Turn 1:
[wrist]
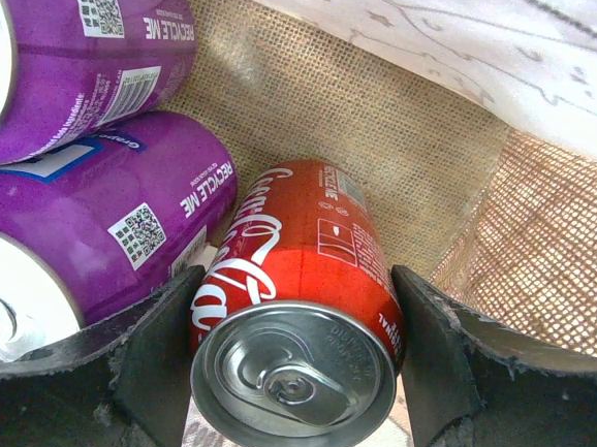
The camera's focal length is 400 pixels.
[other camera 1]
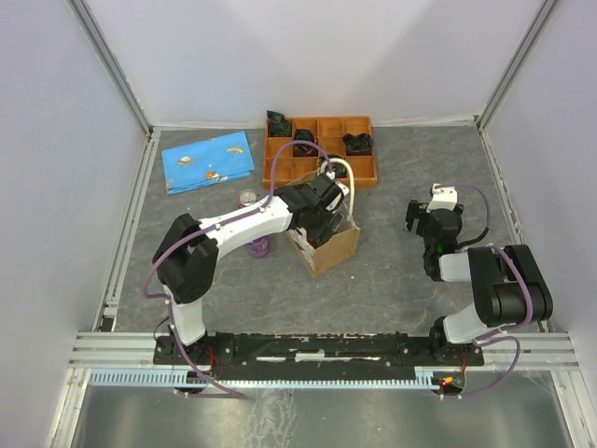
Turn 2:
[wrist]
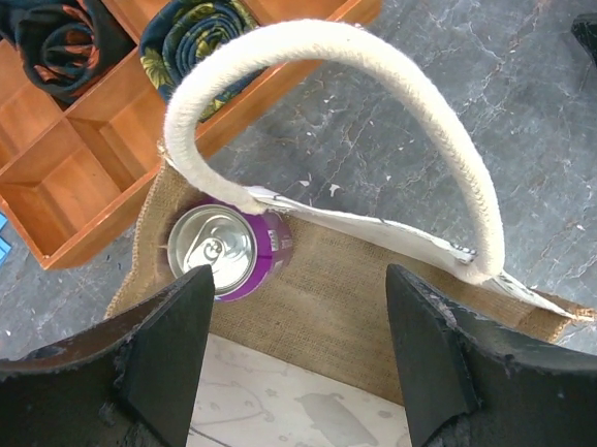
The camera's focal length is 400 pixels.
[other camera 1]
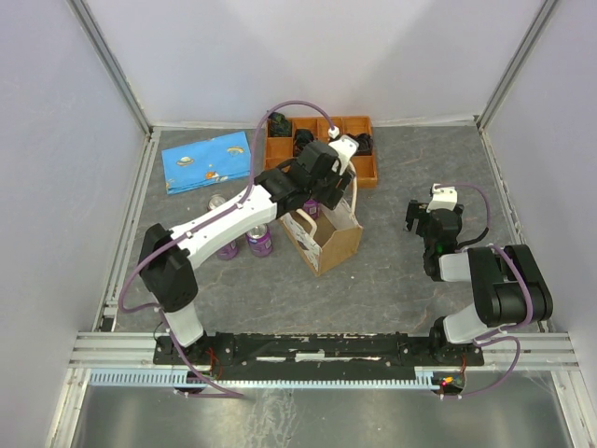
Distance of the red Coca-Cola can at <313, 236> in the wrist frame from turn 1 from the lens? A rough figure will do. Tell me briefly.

Looks like 5 in.

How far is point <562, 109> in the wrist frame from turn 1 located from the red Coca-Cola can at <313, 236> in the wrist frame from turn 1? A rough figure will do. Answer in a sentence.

It's about 3 in.

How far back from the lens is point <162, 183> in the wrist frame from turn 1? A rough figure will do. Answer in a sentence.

It's roughly 5 in from the lens.

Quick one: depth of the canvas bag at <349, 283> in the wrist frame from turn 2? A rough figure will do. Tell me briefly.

Looks like 13 in.

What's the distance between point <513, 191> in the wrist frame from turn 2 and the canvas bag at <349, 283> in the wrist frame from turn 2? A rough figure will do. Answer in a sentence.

I get 6 in.

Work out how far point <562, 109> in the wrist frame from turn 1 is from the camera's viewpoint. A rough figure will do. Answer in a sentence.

I'd say 4 in.

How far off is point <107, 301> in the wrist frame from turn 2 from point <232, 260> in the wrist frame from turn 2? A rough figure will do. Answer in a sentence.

They're about 8 in apart.

